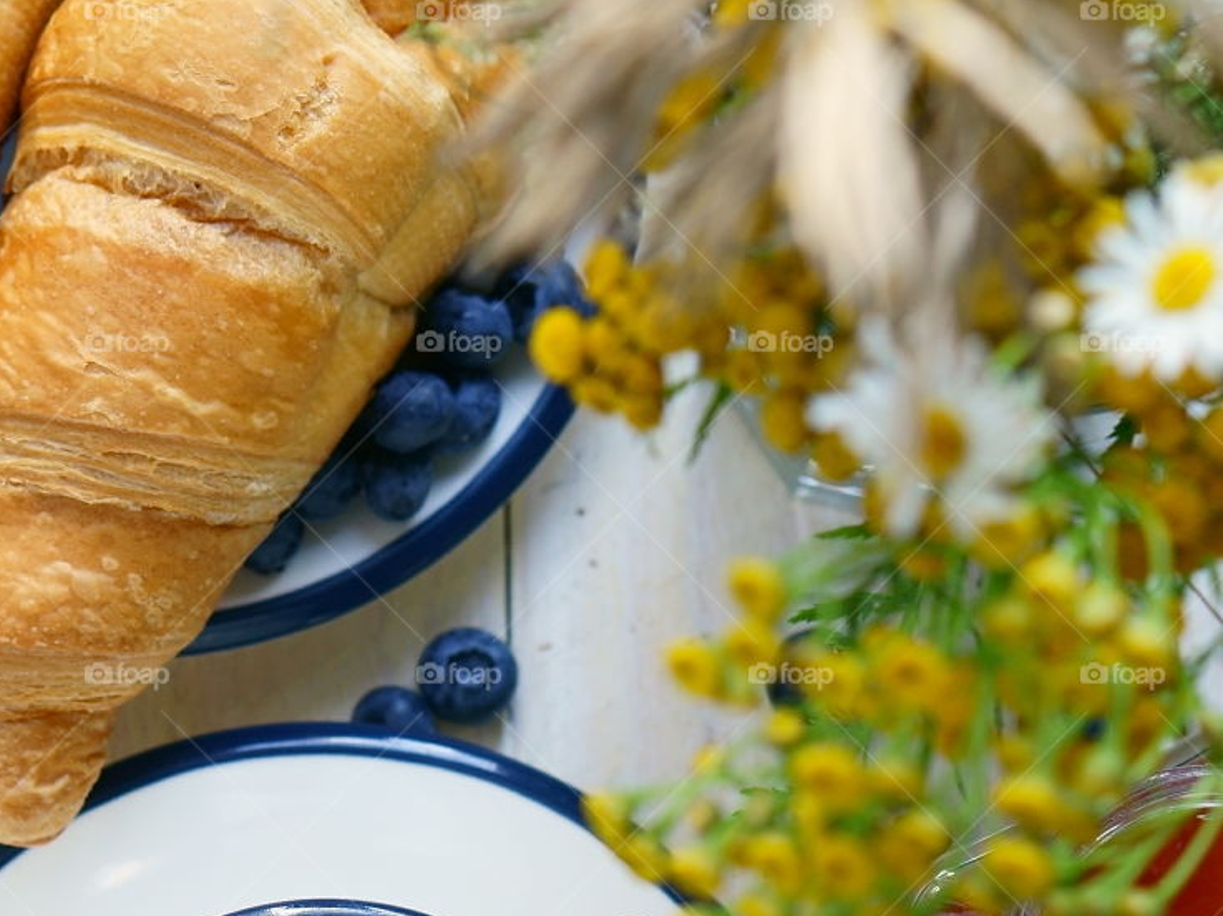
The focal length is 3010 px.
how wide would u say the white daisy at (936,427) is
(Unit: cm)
2.1 cm

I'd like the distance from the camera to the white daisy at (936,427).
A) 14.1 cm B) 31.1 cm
B

